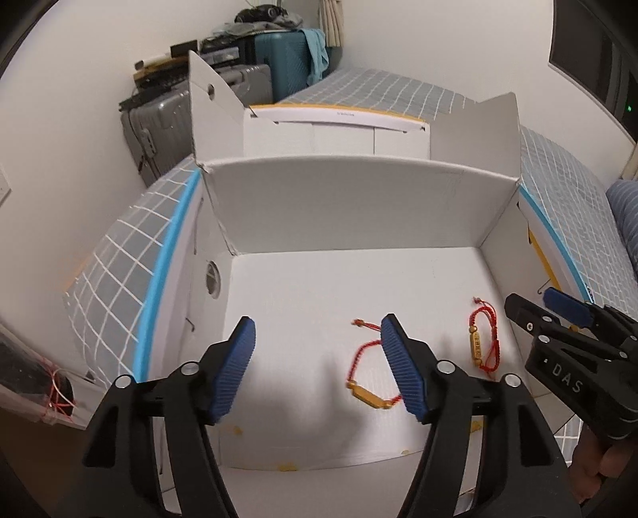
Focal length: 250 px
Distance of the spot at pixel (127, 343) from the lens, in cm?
Close to 19.5 centimetres.

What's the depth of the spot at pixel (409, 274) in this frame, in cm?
That's 25.9 centimetres.

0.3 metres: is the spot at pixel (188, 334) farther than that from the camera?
No

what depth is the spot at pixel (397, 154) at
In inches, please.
Estimated at 15.5 inches.

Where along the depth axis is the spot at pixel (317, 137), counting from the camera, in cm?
37.4 centimetres.

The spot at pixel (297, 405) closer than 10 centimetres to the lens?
No

